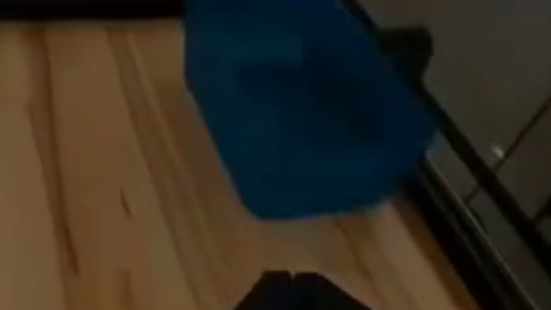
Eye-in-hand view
Which is the far one, the surface at (485, 135) or the surface at (242, 213)? -> the surface at (485, 135)
Can you tell me whether the surface at (446, 48) or the surface at (122, 174) is closer to the camera? -> the surface at (122, 174)
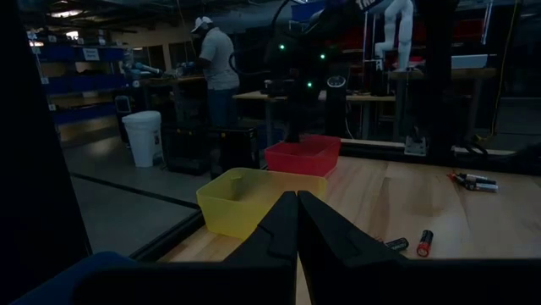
Which is the far one, the surface at (217, 221) or the surface at (452, 200)? -> the surface at (452, 200)
Can you tell me whether the surface at (154, 252) or the surface at (355, 119) is closer to the camera? -> the surface at (154, 252)
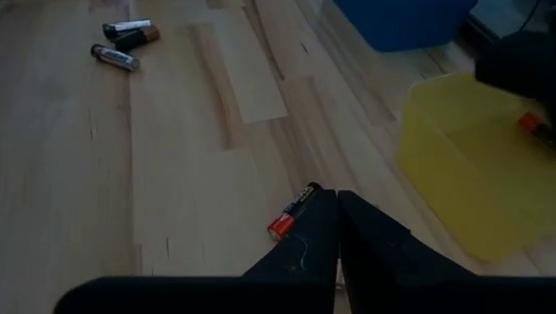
Which is the far one, the surface at (108, 28) or the surface at (432, 132)? -> the surface at (108, 28)
Can you tell me whether the surface at (72, 251) or the surface at (242, 44) is closer to the camera? -> the surface at (72, 251)
